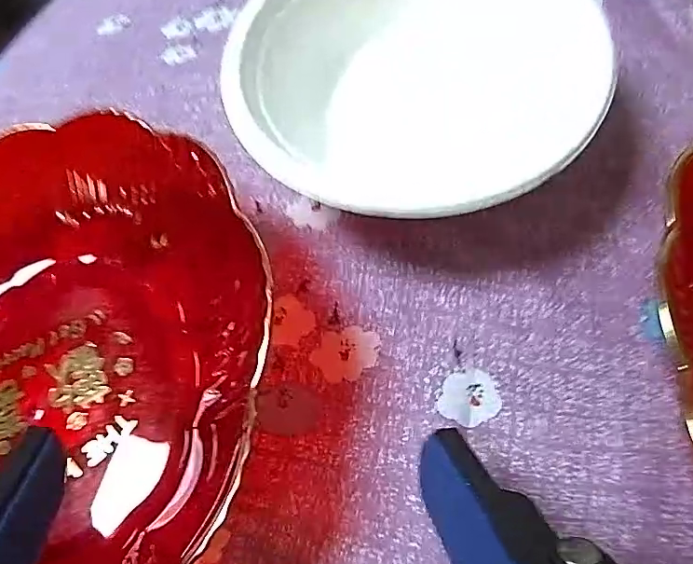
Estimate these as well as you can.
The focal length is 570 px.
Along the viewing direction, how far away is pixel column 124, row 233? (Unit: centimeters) The camera is 20.0cm from pixel column 124, row 233.
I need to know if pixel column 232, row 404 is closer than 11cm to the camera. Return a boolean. False
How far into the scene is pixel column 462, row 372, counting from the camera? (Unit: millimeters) Estimated at 178mm.
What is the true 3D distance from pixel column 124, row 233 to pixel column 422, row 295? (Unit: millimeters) Close to 110mm.
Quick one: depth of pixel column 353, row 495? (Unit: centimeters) Maybe 16.4cm.
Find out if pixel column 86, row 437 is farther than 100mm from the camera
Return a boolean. True
